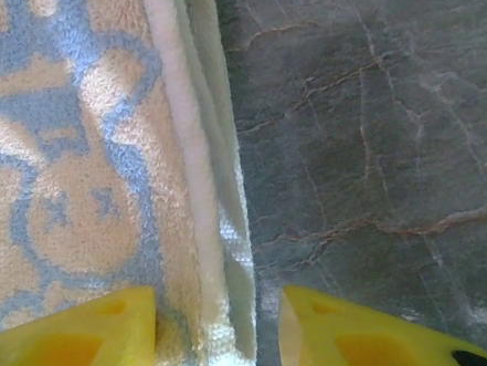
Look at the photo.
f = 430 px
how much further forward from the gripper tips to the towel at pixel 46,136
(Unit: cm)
2.4

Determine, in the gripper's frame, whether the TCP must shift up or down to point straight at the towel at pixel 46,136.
up

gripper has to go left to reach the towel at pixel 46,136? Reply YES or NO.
YES

